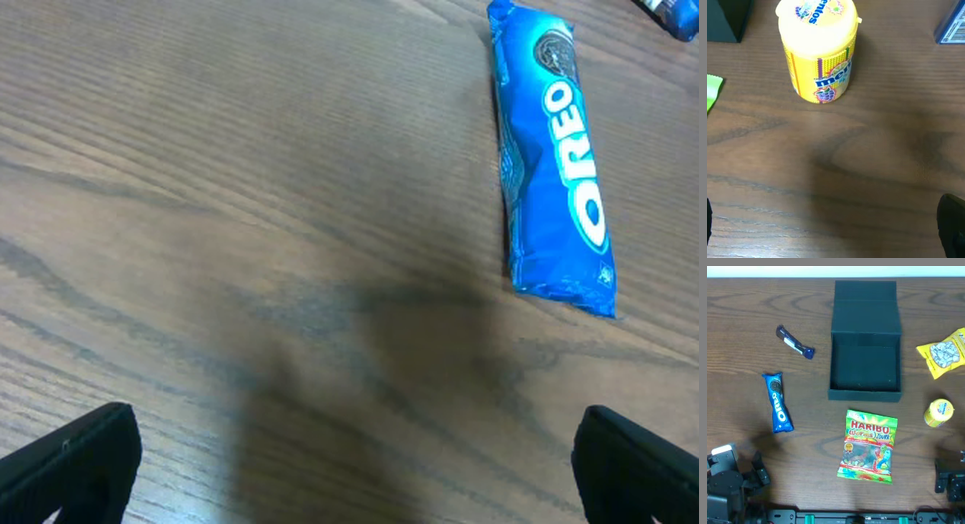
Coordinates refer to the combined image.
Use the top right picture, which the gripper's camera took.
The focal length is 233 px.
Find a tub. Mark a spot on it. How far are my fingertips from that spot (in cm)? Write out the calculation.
Where the fingertips would meet: pixel (819, 213), depth ≈ 9.5 cm
Tub: pixel (816, 49), depth ≈ 15.6 cm
Forward = object depth - fingertip depth = 15.6 - 9.5 = 6.1 cm
Right of the fingertips ≈ -0.2 cm
Down from the fingertips ≈ -8.7 cm
Total distance = sqrt(forward^2 + right^2 + down^2) = sqrt(6.1^2 + (-0.2)^2 + (-8.7)^2) = 10.6 cm
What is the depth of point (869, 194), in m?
0.198
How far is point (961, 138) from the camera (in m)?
0.213
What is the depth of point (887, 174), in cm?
20.3
